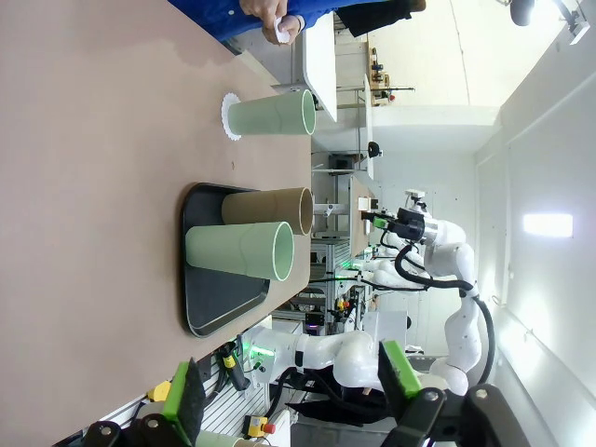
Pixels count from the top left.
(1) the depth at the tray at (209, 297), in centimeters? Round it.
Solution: 58 cm
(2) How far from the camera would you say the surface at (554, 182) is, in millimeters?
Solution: 2479 mm
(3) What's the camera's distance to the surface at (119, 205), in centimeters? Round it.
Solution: 37 cm
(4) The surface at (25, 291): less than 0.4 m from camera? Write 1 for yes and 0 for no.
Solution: 1
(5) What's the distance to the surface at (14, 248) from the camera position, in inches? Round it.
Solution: 9 in
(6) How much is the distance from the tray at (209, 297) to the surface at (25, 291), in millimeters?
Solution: 357 mm
